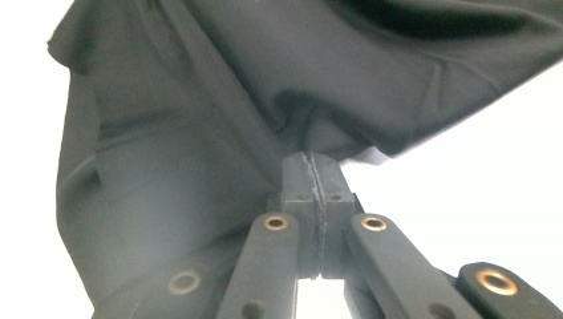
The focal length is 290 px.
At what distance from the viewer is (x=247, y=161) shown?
0.445 feet

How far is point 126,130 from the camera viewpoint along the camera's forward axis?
14.9cm

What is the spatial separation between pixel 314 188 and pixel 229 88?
94 mm

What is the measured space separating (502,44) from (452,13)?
0.032 metres

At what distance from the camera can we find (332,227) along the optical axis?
0.077 m

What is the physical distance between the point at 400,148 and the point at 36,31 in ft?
0.809

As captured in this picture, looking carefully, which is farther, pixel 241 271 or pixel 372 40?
pixel 372 40

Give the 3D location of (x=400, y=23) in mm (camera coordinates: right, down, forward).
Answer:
(68, -77, 163)

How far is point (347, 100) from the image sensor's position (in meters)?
0.143

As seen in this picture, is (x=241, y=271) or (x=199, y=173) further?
(x=199, y=173)

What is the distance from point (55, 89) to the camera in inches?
6.81

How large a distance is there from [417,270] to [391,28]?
150 millimetres

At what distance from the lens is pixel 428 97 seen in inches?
5.76

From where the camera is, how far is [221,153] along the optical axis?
138mm

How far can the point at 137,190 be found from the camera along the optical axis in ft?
0.429

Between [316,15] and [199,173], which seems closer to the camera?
[199,173]

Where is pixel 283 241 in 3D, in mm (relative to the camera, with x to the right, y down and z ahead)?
(1, 18, 64)

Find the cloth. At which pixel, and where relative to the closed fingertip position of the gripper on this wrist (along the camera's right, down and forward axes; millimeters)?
(201, 133), offset (-49, -19, 33)
